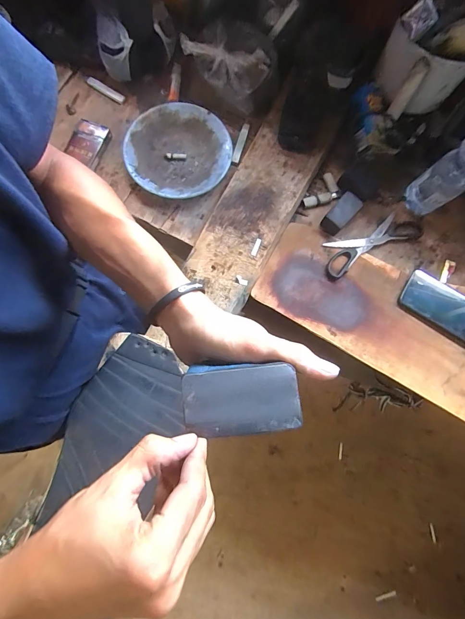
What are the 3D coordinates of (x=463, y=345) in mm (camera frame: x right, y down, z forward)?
(412, 65, 600)

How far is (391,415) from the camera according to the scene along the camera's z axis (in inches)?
53.05

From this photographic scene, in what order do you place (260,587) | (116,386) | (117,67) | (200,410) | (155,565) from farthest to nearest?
1. (260,587)
2. (117,67)
3. (116,386)
4. (200,410)
5. (155,565)

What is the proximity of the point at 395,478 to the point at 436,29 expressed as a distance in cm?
136.0

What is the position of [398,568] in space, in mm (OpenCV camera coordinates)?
(606, 945, 1225)

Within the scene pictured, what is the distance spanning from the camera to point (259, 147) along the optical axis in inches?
24.73

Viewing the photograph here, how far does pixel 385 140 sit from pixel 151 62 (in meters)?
0.47

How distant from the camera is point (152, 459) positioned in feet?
0.72

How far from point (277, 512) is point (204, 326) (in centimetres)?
125.3

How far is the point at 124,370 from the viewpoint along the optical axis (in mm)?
540

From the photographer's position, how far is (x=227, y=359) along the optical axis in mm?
260

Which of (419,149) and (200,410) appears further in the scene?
(419,149)

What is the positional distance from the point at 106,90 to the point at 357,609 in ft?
5.71

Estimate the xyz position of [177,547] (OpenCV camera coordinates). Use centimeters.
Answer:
(-3.0, 12.9, 18.3)

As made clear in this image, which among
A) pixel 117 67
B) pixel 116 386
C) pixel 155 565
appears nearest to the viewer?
pixel 155 565

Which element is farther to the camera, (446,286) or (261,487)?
(261,487)

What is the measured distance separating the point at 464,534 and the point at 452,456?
0.28 m

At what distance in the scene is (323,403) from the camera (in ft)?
4.44

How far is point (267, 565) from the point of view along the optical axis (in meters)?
1.23

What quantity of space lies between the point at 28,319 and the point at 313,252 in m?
0.46

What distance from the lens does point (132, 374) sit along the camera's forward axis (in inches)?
21.27

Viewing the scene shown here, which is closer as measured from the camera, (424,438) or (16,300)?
(16,300)

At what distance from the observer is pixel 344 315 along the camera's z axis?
59.4cm
